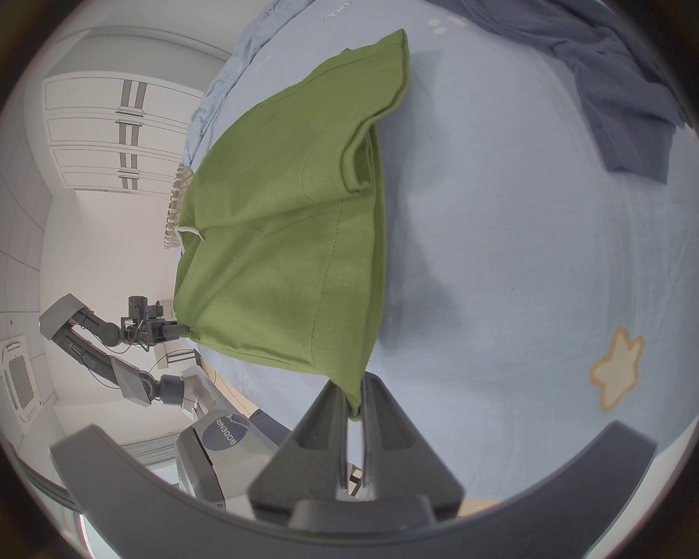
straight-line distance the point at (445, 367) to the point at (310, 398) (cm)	11
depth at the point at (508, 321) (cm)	6
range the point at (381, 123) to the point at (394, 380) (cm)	16
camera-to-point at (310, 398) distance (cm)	14
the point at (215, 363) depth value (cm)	31
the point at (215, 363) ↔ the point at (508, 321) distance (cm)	44
